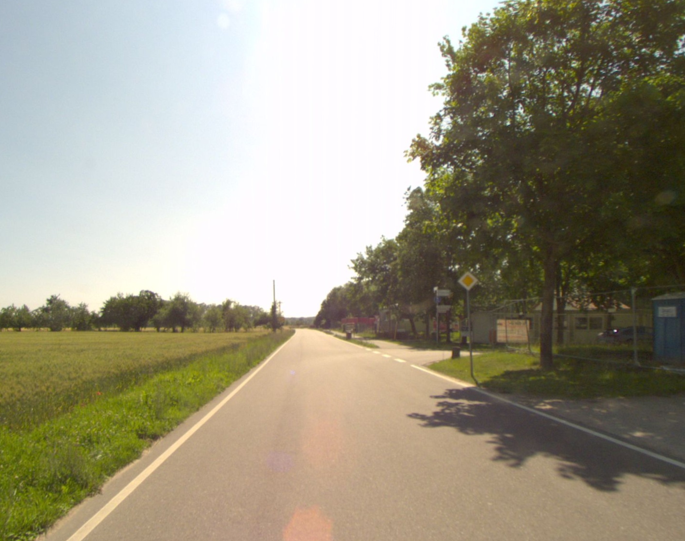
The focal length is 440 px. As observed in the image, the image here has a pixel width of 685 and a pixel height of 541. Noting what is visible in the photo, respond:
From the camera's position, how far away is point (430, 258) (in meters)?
38.3

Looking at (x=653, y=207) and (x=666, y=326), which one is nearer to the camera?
(x=653, y=207)

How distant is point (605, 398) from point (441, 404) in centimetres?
306

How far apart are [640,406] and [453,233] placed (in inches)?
233

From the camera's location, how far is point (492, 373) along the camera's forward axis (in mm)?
13141

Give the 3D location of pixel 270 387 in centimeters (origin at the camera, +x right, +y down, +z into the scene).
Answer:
(-202, 324, 1168)

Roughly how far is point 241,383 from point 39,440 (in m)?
7.40

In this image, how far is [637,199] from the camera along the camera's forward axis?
1014 cm

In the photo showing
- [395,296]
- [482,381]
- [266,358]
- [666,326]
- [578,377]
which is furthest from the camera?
[395,296]

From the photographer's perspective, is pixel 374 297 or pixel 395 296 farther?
pixel 374 297

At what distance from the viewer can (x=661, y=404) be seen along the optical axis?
8.22 m

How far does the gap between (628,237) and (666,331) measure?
18.8 feet

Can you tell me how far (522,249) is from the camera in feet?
38.4

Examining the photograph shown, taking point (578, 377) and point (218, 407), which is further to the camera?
point (578, 377)

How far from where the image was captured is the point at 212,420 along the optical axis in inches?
299

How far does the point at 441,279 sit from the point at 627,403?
3145cm

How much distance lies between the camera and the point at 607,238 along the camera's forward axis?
10886 millimetres

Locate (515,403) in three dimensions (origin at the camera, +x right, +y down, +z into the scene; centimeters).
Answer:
(358, 279, 924)

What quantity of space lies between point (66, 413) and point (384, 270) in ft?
154

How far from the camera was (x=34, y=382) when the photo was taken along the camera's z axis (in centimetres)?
811

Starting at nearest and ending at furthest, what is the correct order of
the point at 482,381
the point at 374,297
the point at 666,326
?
1. the point at 482,381
2. the point at 666,326
3. the point at 374,297

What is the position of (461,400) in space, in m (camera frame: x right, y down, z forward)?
(2.54, 2.81, 9.46)

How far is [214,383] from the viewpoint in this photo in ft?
36.3
